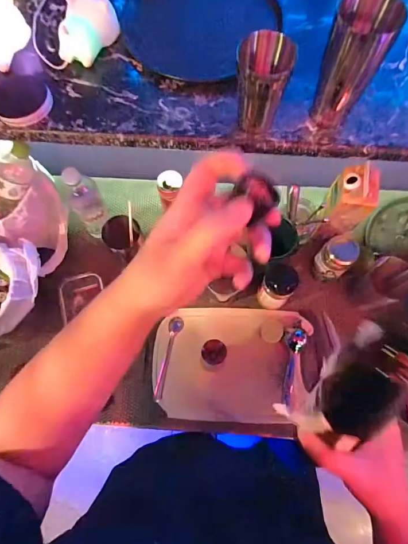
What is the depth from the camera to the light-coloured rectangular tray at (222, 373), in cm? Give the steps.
Edge pixels: (155, 334), (311, 334)
True size parallel to the image plane ≈ 33.6 cm
Size in pixels = 311 - 155 = 156 px
Focal length ≈ 340 px
Distance = focal length × true size / size in pixels = 340 × 33.6 / 156 = 73.2 cm
